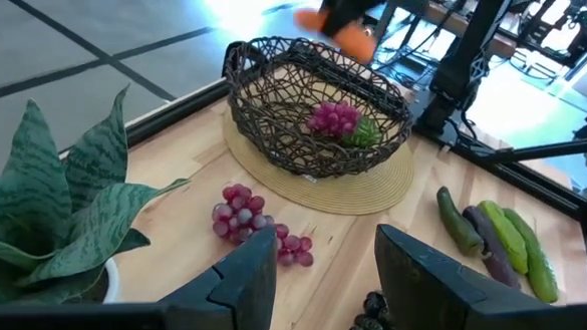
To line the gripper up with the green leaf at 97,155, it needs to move 14.5 cm to the left.
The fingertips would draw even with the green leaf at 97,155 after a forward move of 11.5 cm.
